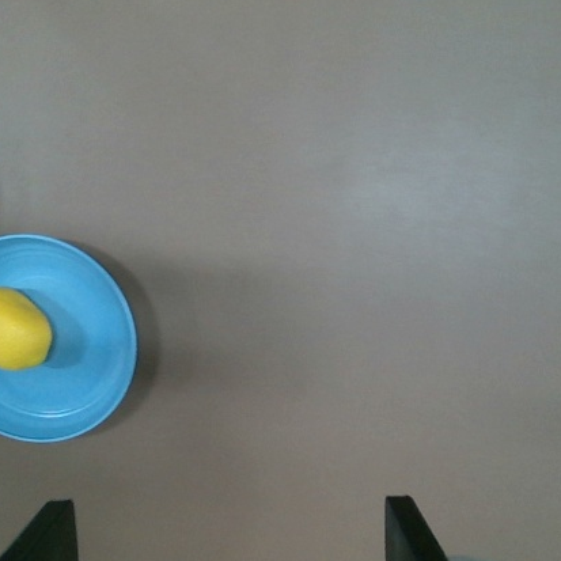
(1) Do we move right or left to line up with the blue plate located at x=50, y=402? Reply in plain English.
Solution: Left!
(2) For alignment with the lemon, how much vertical motion in the tool frame does the gripper need? Reply in plain English.
Solution: 1.5 centimeters up in the wrist view.
(3) Would the gripper have to move left or right to meet the lemon? Reply in plain English.
Solution: left
